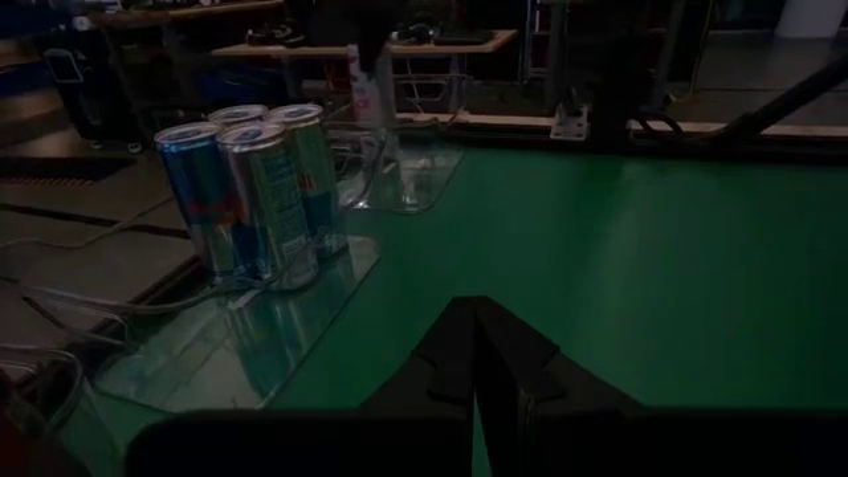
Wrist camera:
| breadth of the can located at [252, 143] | 0.045 m |
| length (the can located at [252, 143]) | 0.141 m |
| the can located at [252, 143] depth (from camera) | 0.317 m |
